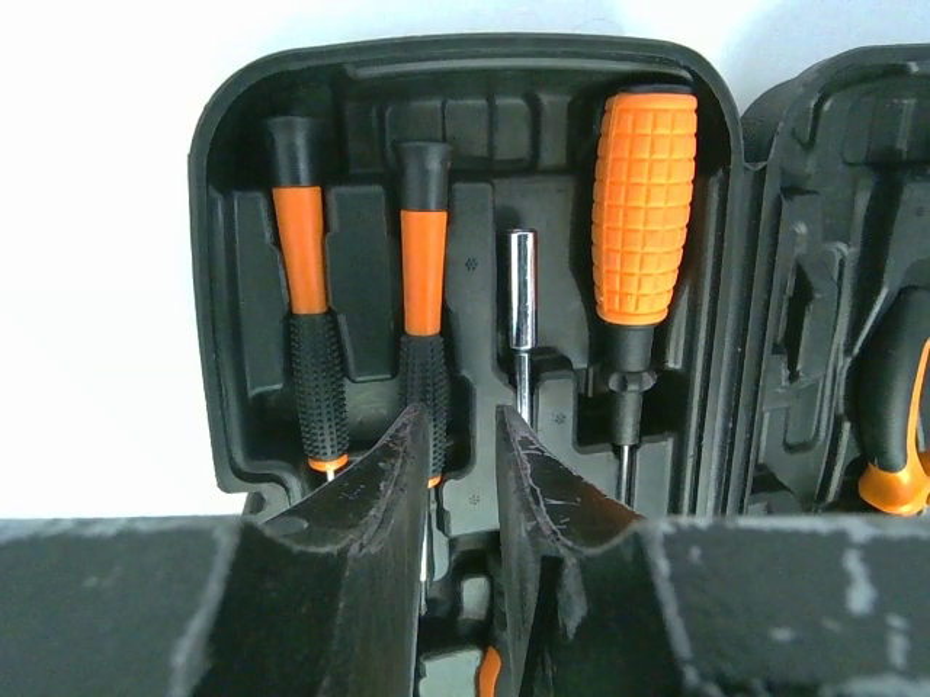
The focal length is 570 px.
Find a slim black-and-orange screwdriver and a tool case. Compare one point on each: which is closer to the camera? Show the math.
Slim black-and-orange screwdriver: at (295, 137), depth ≈ 13.3 cm
Tool case: at (808, 235), depth ≈ 18.0 cm
Compare the depths: 13.3 < 18.0
Answer: slim black-and-orange screwdriver
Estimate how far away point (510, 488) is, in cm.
9.1
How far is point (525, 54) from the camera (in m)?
0.135
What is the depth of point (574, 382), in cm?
17.2
